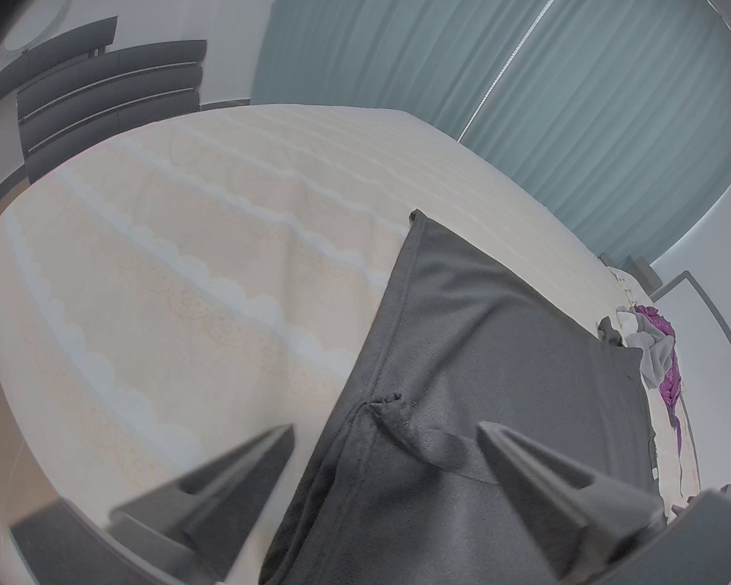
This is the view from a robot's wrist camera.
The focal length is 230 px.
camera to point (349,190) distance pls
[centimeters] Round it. Looks like 25 centimeters.
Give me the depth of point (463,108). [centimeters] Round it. Looks like 113 centimeters.
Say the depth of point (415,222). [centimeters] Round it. Close to 24 centimeters.
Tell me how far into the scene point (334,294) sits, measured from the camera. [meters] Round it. It's 0.15 meters away.
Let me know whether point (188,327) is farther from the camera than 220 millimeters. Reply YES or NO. NO.
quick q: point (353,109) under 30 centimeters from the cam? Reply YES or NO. NO.
